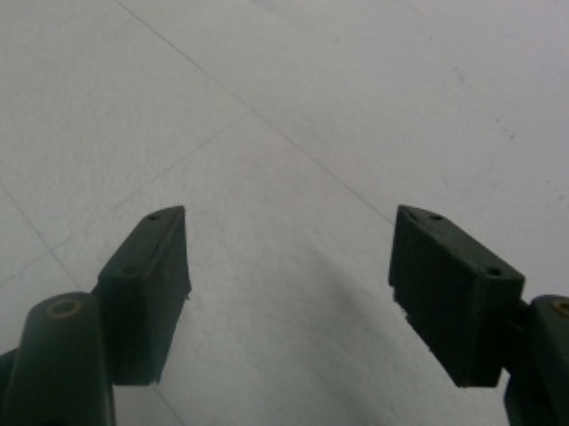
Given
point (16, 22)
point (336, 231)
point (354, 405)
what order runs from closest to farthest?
point (354, 405) < point (336, 231) < point (16, 22)

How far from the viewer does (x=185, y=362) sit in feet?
0.376

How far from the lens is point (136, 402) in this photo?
0.354 feet

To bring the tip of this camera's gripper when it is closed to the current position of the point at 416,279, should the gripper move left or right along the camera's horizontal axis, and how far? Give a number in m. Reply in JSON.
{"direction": "right", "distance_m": 0.029}

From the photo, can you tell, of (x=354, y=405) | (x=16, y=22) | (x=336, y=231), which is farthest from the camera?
(x=16, y=22)

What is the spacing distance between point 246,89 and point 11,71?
10.4 centimetres

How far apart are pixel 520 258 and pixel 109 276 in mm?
139

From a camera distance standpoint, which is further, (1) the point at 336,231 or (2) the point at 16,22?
(2) the point at 16,22

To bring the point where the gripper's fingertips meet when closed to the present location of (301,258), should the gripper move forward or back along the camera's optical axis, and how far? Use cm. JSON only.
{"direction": "forward", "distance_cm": 2.2}

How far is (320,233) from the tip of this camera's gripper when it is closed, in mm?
30

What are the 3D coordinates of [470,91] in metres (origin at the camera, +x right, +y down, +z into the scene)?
(0.084, -0.055, 0.181)

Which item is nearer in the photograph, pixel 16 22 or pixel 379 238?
pixel 379 238

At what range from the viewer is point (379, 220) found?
144mm

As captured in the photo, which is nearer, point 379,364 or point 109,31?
point 379,364

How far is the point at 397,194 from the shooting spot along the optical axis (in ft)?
0.495

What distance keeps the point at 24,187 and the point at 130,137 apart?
43 mm

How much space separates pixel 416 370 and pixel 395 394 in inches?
0.41

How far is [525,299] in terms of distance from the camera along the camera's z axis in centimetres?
13.6

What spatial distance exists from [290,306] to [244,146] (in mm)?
66

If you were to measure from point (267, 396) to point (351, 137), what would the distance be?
0.103 meters

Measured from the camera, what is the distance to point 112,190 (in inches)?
5.46

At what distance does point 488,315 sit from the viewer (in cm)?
7.1

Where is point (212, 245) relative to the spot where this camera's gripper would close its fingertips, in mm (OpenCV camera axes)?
(-25, 5, 20)

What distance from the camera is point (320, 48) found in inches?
7.27

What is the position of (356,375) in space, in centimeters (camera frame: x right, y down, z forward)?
(2.2, 4.9, 11.9)

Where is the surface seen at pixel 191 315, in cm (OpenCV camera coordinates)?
(-3.0, 3.3, 12.1)

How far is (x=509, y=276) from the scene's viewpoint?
0.070 m
